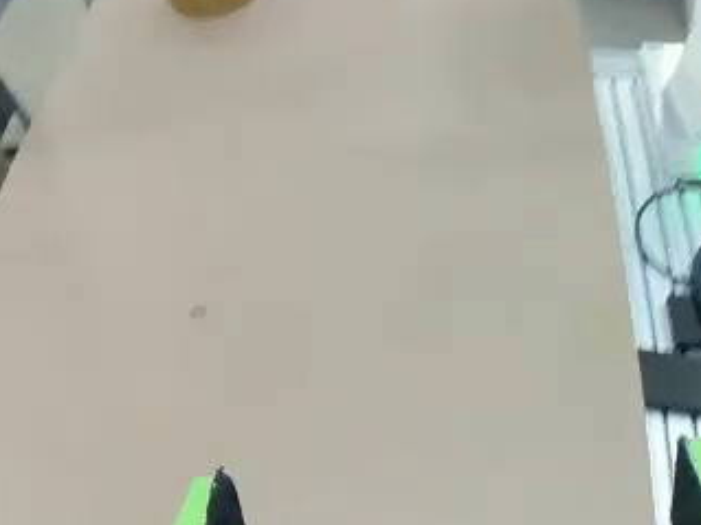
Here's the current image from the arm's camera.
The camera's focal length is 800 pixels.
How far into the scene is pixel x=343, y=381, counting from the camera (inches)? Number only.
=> 23.8
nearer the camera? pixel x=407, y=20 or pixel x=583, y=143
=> pixel x=583, y=143
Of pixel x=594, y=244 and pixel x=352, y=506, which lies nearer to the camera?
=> pixel x=352, y=506
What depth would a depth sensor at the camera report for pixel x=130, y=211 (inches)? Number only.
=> 28.4
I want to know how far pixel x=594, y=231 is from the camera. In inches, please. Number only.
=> 26.5
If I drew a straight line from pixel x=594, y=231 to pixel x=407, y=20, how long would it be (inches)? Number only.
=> 13.5
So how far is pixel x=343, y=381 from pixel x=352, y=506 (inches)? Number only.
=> 4.0
